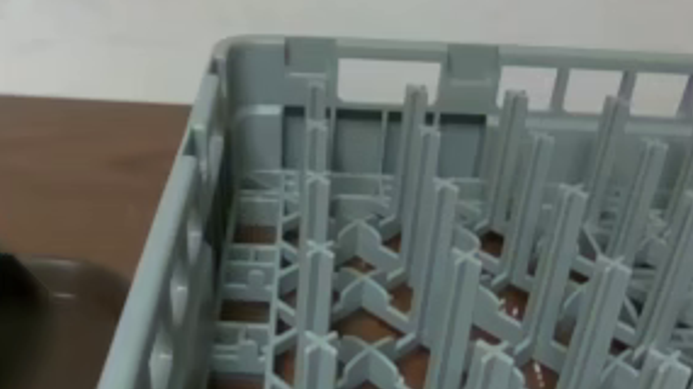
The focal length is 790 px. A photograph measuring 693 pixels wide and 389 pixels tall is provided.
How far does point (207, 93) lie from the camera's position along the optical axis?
37.4cm

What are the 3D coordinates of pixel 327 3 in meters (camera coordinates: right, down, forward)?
(-0.015, -0.136, 0.569)

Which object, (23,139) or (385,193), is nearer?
(385,193)

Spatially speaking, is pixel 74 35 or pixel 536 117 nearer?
pixel 536 117

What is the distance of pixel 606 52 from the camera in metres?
0.453

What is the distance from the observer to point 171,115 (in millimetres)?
590

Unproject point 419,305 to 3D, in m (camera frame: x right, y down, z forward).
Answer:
(0.034, 0.053, 0.379)

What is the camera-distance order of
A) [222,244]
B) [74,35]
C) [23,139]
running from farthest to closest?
[74,35]
[23,139]
[222,244]

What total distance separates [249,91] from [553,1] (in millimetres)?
246

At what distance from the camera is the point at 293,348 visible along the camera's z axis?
1.195ft

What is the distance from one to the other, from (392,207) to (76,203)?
19.1 centimetres

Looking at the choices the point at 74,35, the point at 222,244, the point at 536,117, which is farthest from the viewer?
the point at 74,35

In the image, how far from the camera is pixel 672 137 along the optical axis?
437 mm

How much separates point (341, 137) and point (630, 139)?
0.513ft

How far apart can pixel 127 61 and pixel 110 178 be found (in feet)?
0.423

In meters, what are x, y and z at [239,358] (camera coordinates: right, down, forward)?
(-0.049, 0.075, 0.355)

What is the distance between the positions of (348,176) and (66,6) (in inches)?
10.46

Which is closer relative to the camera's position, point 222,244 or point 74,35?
point 222,244

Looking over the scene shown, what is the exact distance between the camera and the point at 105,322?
37.3 cm

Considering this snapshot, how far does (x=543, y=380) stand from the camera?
0.363m

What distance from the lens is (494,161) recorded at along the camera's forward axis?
1.494ft

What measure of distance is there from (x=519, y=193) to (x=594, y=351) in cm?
13.7

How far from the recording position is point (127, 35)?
58.0cm
